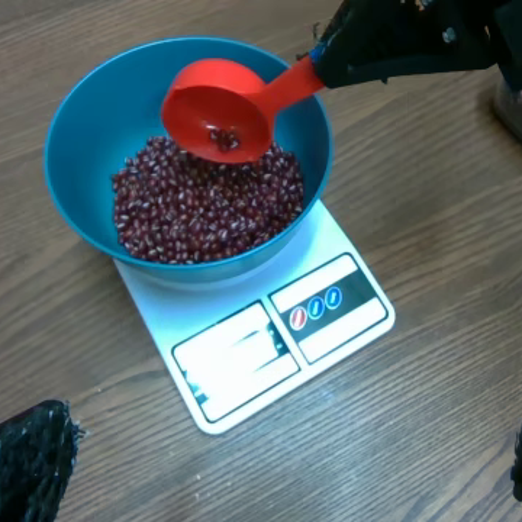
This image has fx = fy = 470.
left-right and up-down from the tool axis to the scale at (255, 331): 1.3 in to the left; 4.3 in down.
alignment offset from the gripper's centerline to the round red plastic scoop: 1.8 in to the left; 1.5 in up.
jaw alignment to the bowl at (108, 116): 5.2 in to the left; 0.8 in up.
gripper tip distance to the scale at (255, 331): 8.8 in.
